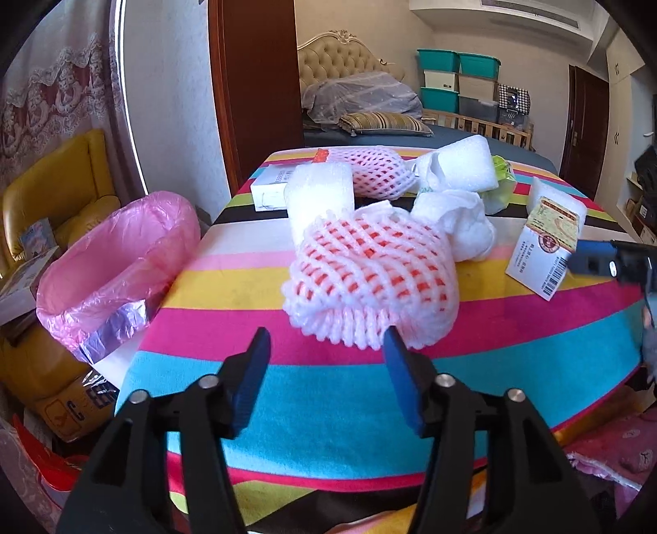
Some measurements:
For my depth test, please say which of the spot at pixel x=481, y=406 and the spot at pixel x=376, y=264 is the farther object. the spot at pixel x=376, y=264
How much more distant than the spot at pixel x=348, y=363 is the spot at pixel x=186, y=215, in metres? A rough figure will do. 0.10m
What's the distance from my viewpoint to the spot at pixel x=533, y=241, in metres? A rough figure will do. 0.15m
